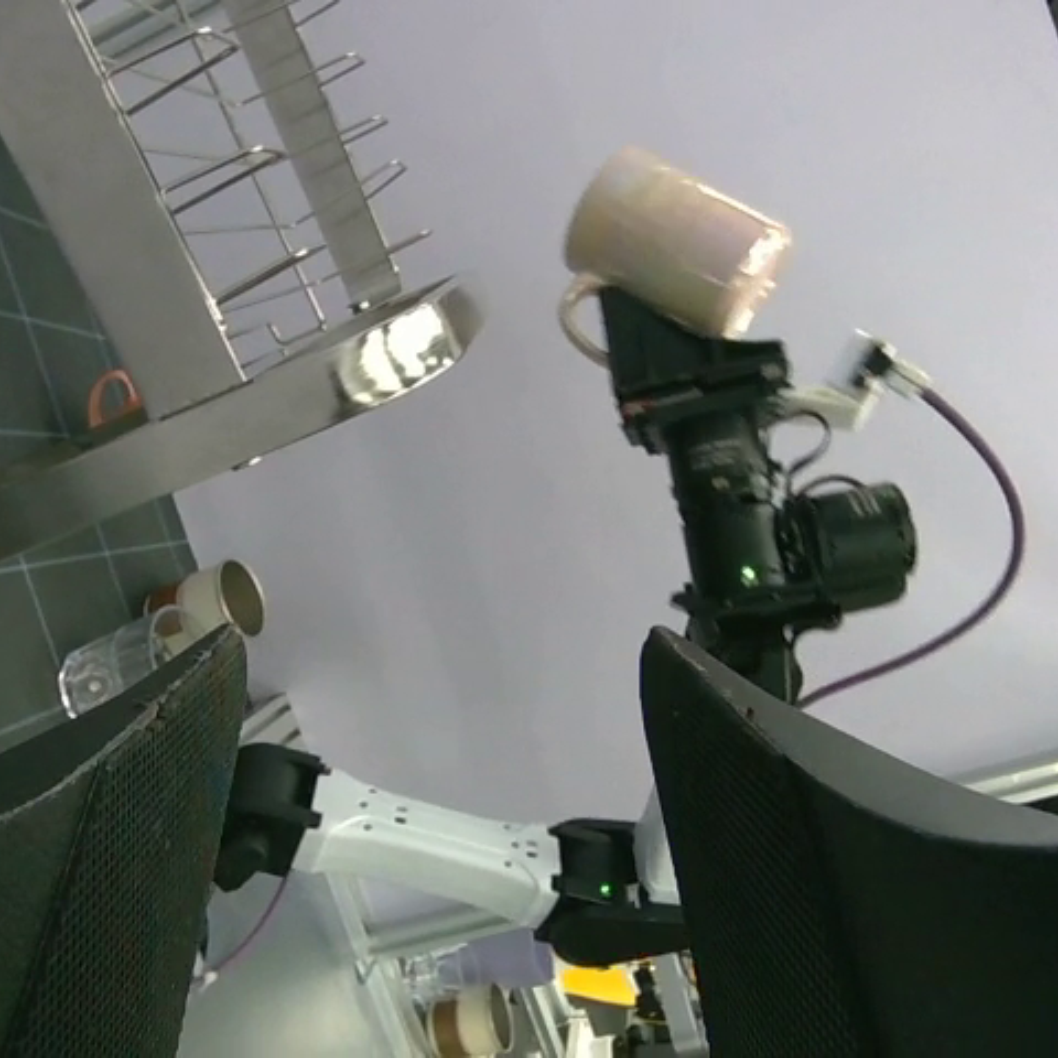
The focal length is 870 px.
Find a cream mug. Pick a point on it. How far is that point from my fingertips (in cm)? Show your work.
Where the fingertips would meet: at (440, 640), depth ≈ 14.9 cm
Cream mug: at (651, 232), depth ≈ 49.5 cm
Forward = object depth - fingertip depth = 49.5 - 14.9 = 34.6 cm
Right of the fingertips ≈ 11.3 cm
Down from the fingertips ≈ -19.1 cm
Straight-line distance = √(forward² + right² + down²) = √(34.6² + 11.3² + (-19.1)²) = 41.1 cm
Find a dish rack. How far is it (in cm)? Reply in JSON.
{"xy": [274, 307], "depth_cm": 91.8}
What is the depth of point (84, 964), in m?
0.079
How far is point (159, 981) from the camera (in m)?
0.099
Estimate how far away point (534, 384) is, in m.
0.875
